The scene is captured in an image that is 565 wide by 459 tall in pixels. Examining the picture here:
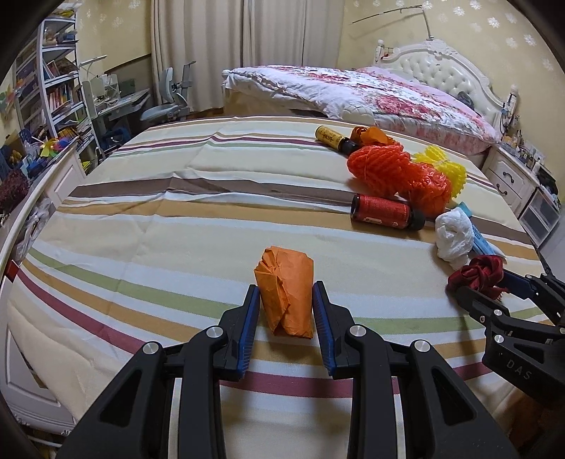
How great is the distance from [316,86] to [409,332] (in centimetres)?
75.6

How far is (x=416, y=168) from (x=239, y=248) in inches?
6.77

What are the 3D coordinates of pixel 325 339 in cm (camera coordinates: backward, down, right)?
(-7.8, 4.1, 1.6)

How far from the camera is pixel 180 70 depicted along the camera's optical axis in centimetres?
167.6

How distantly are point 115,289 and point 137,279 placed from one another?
0.023 meters

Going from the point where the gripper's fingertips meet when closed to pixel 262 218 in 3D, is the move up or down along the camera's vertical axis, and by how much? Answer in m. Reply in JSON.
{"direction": "up", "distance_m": 0.052}

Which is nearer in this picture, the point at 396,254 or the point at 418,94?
the point at 396,254

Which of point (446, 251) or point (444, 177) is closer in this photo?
point (446, 251)

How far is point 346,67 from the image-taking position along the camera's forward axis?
237.5 centimetres

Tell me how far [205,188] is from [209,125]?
230 mm

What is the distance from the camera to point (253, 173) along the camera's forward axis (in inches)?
9.18

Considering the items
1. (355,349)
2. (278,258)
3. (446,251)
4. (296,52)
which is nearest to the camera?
(355,349)

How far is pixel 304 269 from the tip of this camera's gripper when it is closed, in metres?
0.021

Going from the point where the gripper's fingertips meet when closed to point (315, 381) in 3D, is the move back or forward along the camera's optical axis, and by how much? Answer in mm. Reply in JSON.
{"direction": "back", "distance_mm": 29}

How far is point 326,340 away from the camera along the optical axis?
7.7 cm

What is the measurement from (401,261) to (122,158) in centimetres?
43.6

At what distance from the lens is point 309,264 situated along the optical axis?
128mm

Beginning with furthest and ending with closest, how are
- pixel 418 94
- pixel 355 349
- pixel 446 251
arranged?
pixel 418 94, pixel 446 251, pixel 355 349

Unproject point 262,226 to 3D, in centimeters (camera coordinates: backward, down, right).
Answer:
(-17.9, -0.9, -1.9)

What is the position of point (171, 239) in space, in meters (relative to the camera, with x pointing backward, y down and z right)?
(-0.166, 0.002, -0.097)

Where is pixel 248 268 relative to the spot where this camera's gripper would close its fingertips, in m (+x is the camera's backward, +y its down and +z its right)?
(-0.021, -0.013, -0.026)

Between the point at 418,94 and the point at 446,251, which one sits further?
the point at 418,94

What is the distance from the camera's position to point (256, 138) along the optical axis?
304 millimetres

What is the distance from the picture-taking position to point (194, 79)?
188.4 cm

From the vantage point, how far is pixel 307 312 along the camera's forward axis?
4.34 inches

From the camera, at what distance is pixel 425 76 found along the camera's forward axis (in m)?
1.478

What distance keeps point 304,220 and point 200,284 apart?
0.100 meters
